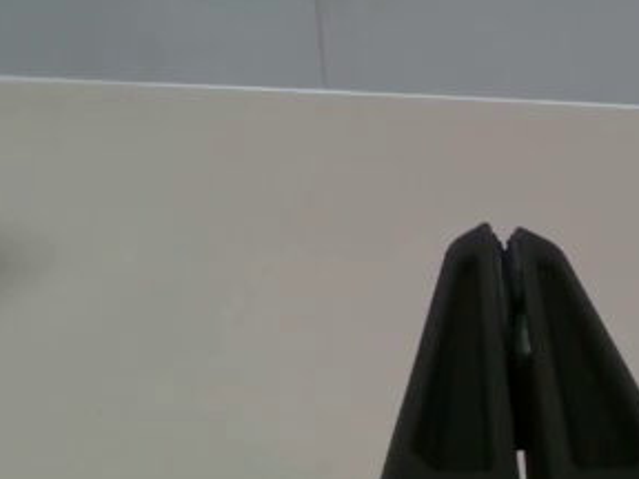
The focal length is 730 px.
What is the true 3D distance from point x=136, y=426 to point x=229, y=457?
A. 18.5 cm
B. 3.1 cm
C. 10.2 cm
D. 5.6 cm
D. 5.6 cm
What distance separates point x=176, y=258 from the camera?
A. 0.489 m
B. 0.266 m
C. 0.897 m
A. 0.489 m
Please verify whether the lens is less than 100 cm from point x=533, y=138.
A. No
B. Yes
B. Yes
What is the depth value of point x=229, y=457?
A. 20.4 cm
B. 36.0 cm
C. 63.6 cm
B. 36.0 cm
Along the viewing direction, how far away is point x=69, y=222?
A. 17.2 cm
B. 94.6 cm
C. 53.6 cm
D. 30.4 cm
C. 53.6 cm
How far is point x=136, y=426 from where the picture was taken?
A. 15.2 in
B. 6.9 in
A. 15.2 in
